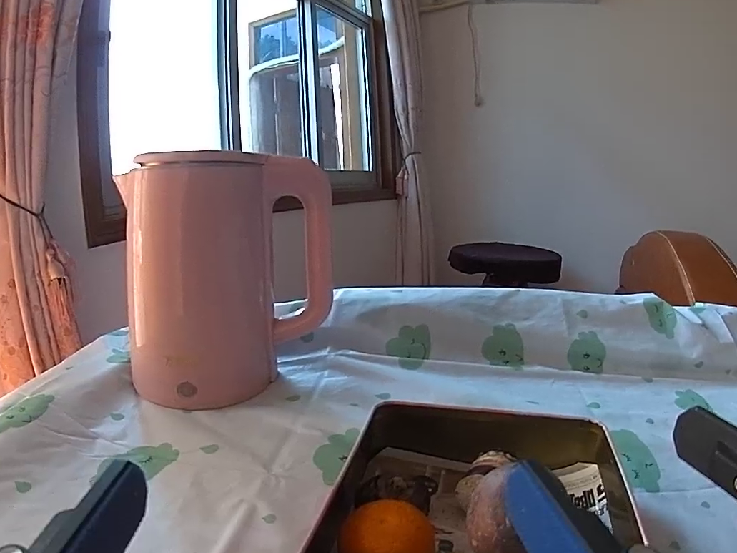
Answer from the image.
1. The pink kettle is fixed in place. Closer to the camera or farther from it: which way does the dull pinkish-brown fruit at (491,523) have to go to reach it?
farther
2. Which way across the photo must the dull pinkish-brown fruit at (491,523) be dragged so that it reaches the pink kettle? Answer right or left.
left
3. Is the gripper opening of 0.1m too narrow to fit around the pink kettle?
yep
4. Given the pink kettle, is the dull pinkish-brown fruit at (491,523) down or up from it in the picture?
down
